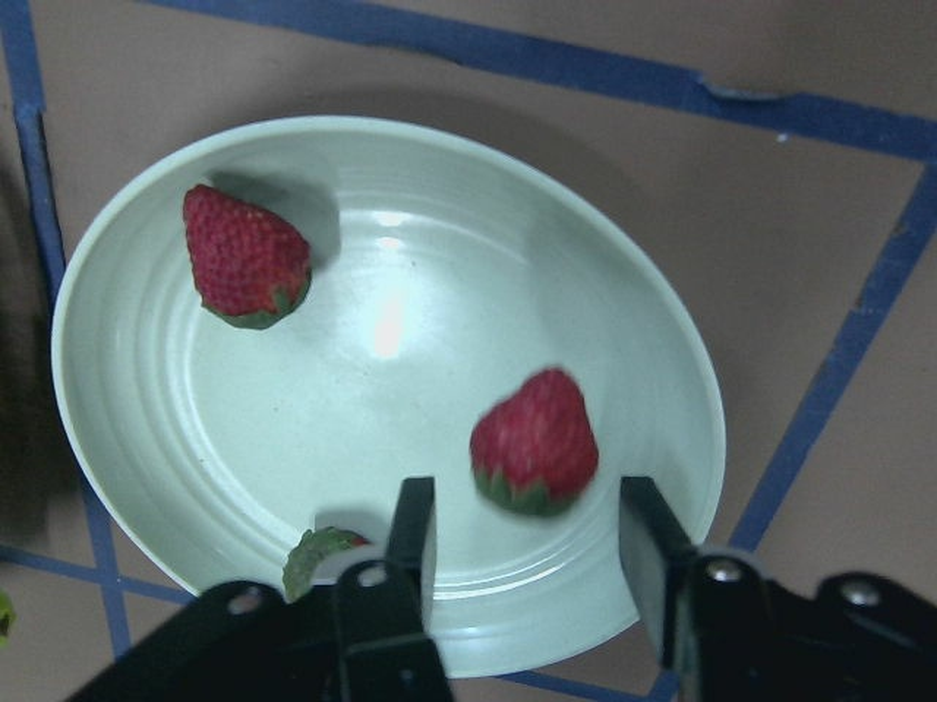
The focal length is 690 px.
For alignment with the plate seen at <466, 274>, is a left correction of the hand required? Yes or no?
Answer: Yes.
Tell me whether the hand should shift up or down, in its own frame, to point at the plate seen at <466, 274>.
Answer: Up.
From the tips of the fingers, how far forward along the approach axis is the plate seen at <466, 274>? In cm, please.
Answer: 3.7 centimeters.
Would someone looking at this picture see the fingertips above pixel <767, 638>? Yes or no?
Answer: Yes.
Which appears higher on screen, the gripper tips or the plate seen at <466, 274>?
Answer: The plate seen at <466, 274>.
